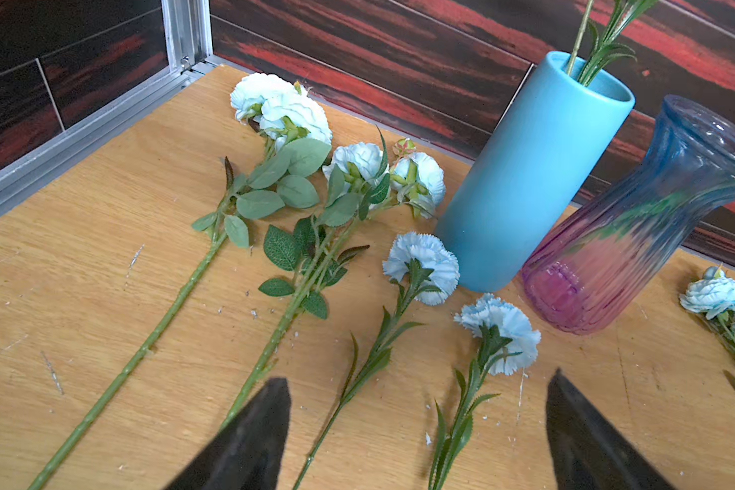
To reach the upright teal vase at <526, 188> from the image centre, should the gripper move away from or towards the image's right edge? -> Towards.
Which of the blue flowers at <424, 261> or the purple vase at <635, 250> would come nearer the other if slid leftward in the camera's view? -> The purple vase.
To get rid of the upright teal vase at <526, 188> with a single half-width crop, which side should I cut away, left or right? -> Right.
